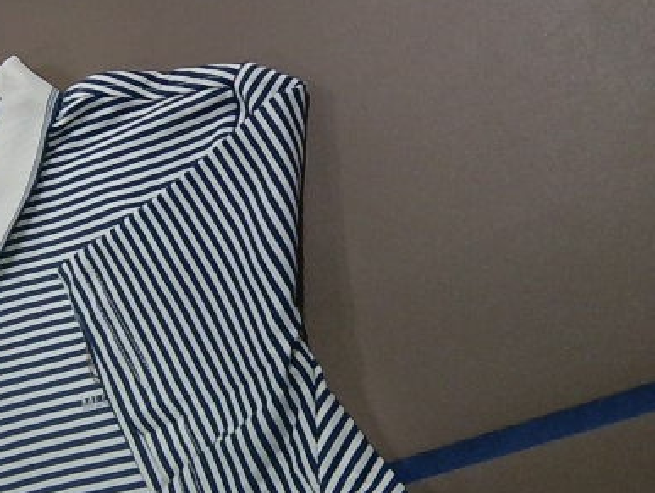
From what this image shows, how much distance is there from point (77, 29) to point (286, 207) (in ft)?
0.610

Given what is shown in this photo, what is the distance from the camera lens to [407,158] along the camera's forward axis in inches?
14.14

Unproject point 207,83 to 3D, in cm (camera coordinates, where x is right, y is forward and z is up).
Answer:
(-6.2, 39.6, 8.4)

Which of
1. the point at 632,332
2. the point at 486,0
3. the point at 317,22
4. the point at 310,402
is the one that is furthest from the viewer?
the point at 317,22

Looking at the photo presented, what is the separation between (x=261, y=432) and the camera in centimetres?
33.7

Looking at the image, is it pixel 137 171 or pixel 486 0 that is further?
pixel 137 171

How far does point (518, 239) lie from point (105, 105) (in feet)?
0.734

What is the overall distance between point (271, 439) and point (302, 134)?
0.464 ft

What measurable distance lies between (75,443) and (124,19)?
0.232 metres

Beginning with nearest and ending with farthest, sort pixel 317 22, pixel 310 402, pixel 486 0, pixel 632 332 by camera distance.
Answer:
1. pixel 632 332
2. pixel 310 402
3. pixel 486 0
4. pixel 317 22

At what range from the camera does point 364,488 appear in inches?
12.57

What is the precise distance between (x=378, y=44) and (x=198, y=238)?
12.7 cm

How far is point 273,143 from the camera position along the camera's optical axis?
0.368m

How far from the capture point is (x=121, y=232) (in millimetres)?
393

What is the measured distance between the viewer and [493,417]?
0.322 metres

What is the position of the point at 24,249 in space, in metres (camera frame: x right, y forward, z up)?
(-0.164, 0.412, -0.002)

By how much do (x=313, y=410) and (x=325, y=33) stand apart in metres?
0.183

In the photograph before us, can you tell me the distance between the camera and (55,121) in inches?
16.53

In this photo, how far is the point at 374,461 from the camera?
1.069 ft

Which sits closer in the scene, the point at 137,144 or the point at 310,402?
the point at 310,402

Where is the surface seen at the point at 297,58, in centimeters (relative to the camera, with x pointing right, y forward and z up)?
(-1.5, 39.0, 9.4)

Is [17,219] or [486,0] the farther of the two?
[17,219]

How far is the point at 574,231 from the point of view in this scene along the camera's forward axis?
32.8 centimetres
